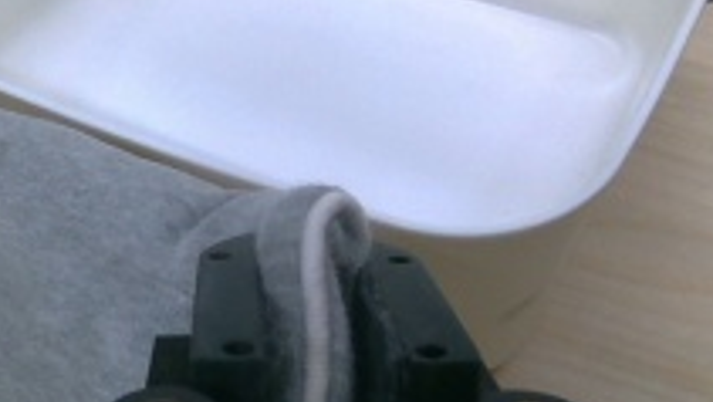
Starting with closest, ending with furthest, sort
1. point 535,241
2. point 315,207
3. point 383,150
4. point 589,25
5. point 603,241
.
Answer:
point 315,207
point 535,241
point 603,241
point 383,150
point 589,25

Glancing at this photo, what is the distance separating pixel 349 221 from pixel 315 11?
0.813 ft

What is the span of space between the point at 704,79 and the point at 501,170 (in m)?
0.09

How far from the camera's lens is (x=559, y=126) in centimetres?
29.6

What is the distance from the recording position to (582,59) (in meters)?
0.32

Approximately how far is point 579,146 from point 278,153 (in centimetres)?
11.2

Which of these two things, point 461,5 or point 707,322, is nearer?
point 707,322

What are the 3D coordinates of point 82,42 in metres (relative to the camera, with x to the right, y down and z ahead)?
(-0.129, -0.075, 0.336)

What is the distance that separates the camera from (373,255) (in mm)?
107

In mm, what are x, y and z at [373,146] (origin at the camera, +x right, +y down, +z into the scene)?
(5, -21, 292)

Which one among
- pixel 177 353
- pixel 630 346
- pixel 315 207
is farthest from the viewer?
pixel 630 346

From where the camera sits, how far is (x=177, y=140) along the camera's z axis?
0.30 metres

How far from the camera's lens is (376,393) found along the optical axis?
85mm

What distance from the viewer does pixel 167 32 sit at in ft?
1.11

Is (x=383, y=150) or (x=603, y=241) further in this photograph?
(x=383, y=150)

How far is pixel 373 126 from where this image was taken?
298 mm

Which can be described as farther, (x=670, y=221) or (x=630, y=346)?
(x=670, y=221)

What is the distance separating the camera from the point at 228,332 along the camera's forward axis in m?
0.08

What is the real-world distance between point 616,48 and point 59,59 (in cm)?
24.1

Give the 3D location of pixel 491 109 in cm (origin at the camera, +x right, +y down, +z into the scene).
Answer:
(5.1, -3.5, 30.2)

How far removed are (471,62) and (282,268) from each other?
0.24 m

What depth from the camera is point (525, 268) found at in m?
0.17

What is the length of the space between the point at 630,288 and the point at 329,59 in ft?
0.50
